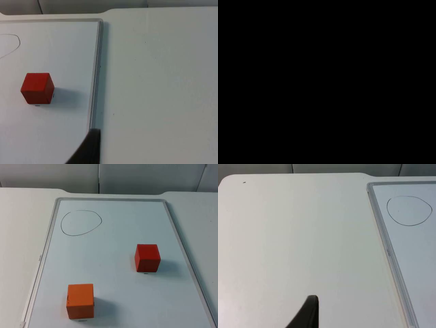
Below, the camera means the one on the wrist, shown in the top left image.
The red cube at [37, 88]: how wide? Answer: 7 centimetres
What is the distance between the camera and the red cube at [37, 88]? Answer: 42 centimetres
